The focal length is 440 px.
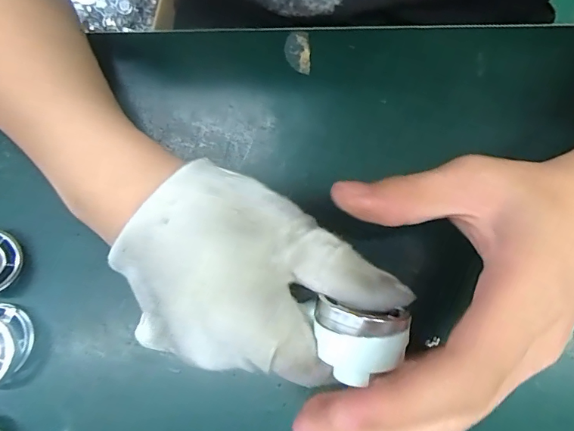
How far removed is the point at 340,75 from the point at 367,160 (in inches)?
2.39

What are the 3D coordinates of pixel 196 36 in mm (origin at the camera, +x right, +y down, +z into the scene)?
(-60, -120, 296)

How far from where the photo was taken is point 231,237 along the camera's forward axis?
0.17 metres

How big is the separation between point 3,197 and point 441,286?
0.871 ft

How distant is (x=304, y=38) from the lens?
11.34 inches

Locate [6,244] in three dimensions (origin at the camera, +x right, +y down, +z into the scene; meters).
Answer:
(-0.155, 0.016, 0.255)

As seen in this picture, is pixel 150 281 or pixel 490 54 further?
pixel 490 54

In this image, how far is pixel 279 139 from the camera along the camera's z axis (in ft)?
0.91

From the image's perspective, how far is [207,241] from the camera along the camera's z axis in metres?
0.17

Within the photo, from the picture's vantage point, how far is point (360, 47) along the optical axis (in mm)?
286

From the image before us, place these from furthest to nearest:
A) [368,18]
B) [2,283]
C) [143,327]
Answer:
[368,18] → [2,283] → [143,327]

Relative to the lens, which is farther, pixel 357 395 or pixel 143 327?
pixel 143 327

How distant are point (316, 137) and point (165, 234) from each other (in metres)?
0.13

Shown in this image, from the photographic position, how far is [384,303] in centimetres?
17.8

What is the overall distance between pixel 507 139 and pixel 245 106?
166mm

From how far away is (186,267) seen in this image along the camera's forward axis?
173 mm

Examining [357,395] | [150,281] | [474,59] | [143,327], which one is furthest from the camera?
[474,59]

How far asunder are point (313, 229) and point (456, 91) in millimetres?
157

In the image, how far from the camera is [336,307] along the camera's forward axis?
0.578ft

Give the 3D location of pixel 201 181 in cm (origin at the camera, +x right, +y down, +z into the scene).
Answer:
(-3.6, -1.5, 19.2)

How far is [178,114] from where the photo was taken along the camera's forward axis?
0.28 m

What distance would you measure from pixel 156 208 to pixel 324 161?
0.397 feet

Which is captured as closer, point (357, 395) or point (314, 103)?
point (357, 395)
